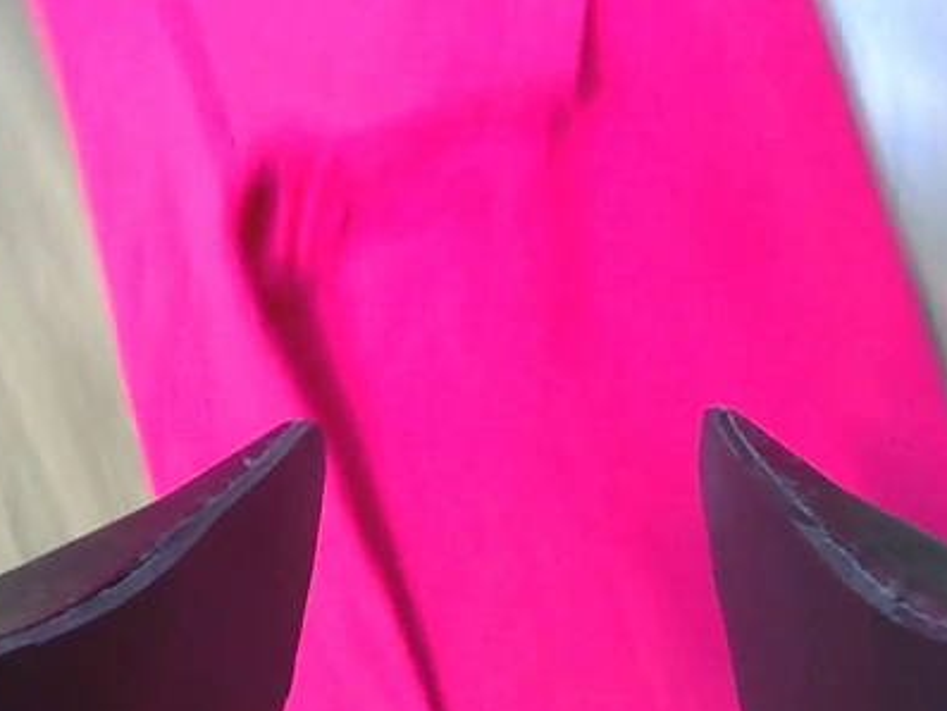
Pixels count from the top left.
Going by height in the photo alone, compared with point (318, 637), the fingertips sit higher.
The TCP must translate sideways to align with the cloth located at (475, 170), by 1.3 centimetres to the left.
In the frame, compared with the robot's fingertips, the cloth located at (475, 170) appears higher.
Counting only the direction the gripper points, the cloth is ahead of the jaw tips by 11.9 centimetres.
